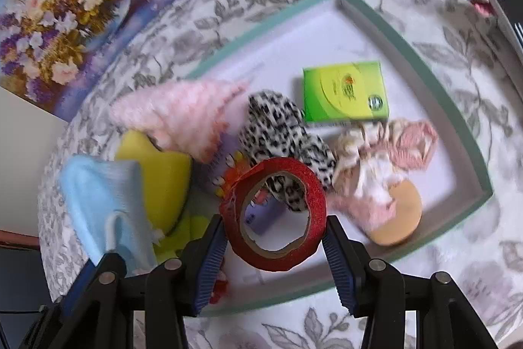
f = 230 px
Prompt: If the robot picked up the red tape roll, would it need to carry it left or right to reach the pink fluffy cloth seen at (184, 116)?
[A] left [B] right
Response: A

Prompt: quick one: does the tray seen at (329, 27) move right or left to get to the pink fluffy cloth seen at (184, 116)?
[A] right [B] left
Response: B

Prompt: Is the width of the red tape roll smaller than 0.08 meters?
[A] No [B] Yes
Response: B

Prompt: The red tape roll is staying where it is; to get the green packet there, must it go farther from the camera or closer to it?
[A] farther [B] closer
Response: B

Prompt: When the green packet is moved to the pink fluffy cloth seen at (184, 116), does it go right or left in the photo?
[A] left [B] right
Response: A

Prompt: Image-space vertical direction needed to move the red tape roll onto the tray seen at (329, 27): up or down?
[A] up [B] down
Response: A

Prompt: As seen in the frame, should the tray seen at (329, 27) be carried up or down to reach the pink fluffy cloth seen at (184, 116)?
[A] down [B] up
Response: A

